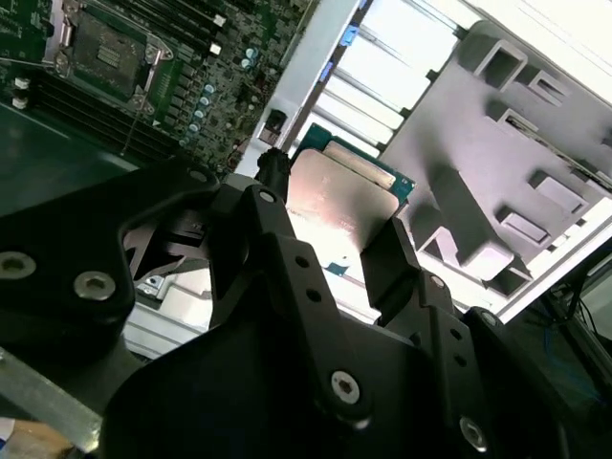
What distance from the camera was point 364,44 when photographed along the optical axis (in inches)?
13.06

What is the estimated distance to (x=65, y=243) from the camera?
0.069m

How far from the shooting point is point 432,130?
14.24 inches

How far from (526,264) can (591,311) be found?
48.52 inches

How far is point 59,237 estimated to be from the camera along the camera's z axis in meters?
0.069

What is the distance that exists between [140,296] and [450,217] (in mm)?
261

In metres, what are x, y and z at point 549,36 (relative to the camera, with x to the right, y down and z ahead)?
(0.205, -0.159, 0.315)

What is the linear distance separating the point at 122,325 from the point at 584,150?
0.429 meters

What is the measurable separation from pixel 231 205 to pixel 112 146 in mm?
327

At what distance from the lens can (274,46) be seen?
322 mm

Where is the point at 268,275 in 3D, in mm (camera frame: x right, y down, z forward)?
(-8, 11, 86)

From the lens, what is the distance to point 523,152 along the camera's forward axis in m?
0.364

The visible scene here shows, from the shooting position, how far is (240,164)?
21.6cm

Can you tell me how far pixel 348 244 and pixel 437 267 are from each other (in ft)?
1.078

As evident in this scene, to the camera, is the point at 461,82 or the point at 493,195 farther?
the point at 493,195

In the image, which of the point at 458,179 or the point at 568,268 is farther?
the point at 568,268

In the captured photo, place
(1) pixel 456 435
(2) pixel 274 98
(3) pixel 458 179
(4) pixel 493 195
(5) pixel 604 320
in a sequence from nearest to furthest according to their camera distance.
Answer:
(1) pixel 456 435 → (2) pixel 274 98 → (3) pixel 458 179 → (4) pixel 493 195 → (5) pixel 604 320

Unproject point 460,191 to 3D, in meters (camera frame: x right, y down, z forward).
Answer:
(0.142, -0.032, 0.344)

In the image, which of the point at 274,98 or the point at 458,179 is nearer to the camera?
the point at 274,98

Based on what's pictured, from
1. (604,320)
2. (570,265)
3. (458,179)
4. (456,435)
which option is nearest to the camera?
(456,435)

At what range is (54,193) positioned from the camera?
31.0cm

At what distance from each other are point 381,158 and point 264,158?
0.253 metres

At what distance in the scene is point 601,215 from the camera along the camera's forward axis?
400 mm
